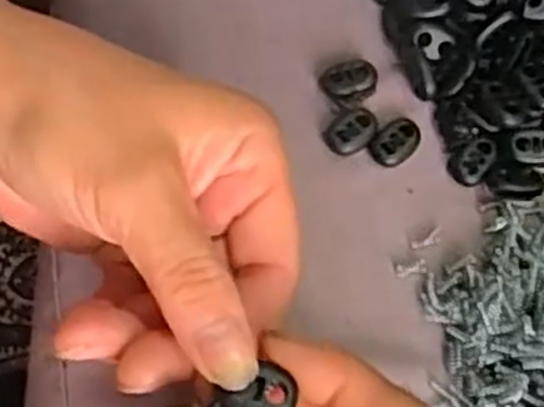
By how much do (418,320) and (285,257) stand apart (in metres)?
0.083

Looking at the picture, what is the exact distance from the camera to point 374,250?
0.314 m

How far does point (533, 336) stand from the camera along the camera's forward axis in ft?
0.936

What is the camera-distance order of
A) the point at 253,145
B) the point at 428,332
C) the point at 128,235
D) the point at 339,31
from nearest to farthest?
the point at 128,235
the point at 253,145
the point at 428,332
the point at 339,31

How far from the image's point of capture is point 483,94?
32.4 cm

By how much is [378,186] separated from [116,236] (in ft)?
0.433

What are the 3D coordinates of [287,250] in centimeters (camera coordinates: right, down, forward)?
(0.4, 1.4, 24.4)

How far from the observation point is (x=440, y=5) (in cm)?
33.2

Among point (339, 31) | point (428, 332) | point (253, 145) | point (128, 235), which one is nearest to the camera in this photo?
point (128, 235)

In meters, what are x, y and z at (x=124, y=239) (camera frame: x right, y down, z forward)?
(-0.038, 0.009, 0.218)

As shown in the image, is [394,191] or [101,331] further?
[394,191]

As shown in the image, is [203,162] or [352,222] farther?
[352,222]

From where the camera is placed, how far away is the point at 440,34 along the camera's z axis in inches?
13.03

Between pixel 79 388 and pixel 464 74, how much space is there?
0.185 metres

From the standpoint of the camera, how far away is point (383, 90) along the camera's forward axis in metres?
0.330

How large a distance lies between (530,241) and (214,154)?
0.136m

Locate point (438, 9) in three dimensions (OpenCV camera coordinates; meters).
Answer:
(0.066, -0.077, 0.332)

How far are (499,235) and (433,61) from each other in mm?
75

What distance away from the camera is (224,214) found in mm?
244

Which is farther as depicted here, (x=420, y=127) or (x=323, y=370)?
(x=420, y=127)

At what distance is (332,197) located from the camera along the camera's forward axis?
1.055ft

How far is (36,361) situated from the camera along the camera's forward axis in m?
0.304

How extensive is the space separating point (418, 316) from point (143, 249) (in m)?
0.127
